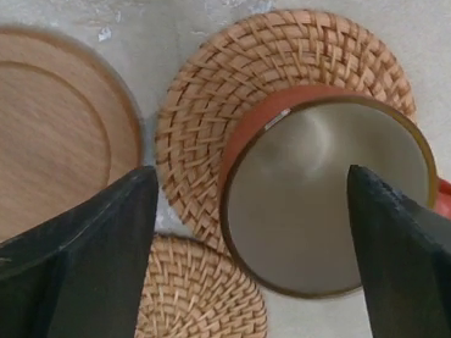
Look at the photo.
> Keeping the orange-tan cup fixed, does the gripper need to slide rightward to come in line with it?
yes
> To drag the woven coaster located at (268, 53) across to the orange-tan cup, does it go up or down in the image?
down
